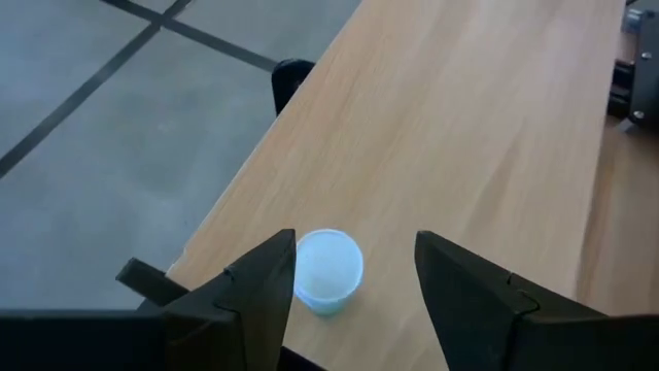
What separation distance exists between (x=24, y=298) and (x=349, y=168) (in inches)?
53.88

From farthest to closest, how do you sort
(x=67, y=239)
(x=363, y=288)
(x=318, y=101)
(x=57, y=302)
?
(x=67, y=239) → (x=57, y=302) → (x=318, y=101) → (x=363, y=288)

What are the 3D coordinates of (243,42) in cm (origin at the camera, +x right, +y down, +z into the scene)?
(-40.9, -67.3, 153.8)

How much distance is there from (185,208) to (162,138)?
0.334 meters

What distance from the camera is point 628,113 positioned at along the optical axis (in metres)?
0.383

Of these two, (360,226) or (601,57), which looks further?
(601,57)

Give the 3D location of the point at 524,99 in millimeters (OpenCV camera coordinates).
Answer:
(127, -59, 218)

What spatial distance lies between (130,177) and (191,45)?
688 mm

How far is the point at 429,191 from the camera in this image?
18.8 cm

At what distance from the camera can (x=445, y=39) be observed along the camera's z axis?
240mm

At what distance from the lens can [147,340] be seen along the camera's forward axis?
34mm

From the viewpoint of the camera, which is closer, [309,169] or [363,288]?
[363,288]

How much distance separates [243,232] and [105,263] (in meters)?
1.191

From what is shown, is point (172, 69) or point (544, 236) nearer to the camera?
point (544, 236)

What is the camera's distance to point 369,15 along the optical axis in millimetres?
250

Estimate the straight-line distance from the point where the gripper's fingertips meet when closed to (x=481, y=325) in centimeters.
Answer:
4.6

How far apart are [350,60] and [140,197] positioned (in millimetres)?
1212

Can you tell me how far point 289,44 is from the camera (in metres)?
1.539

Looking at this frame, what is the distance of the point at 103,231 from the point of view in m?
1.152

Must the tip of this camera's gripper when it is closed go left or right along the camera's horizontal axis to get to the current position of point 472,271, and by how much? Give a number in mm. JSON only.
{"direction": "right", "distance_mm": 22}

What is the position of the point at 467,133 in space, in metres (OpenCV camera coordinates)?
(0.083, -0.033, 0.203)

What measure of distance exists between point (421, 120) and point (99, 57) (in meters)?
1.786

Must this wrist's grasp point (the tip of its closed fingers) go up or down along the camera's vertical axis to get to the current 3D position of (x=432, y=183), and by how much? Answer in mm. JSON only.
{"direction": "up", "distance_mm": 21}

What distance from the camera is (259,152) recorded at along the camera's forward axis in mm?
199

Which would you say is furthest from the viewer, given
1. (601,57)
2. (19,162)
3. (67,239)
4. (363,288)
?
(19,162)

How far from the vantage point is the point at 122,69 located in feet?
4.794

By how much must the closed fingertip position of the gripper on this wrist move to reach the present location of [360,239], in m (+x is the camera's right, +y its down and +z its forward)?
(0.005, 0.008, 0.066)
